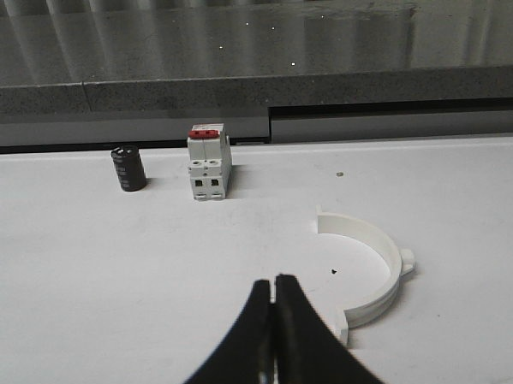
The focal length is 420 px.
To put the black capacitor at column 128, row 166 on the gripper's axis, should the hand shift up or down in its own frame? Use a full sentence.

In the gripper's frame, the vertical direction toward the black capacitor at column 128, row 166 is down.

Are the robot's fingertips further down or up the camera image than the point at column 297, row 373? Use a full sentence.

In the camera image, the robot's fingertips appear further up.

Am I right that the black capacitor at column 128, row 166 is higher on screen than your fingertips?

Yes.

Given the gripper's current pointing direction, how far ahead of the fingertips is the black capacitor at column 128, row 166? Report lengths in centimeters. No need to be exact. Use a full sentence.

The forward distance from the fingertips along the approach axis to the black capacitor at column 128, row 166 is 35 centimeters.

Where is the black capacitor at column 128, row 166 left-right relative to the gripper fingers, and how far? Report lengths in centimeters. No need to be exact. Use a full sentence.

Seen from the wrist camera, the black capacitor at column 128, row 166 is offset from the fingertips by 16 centimeters to the left.

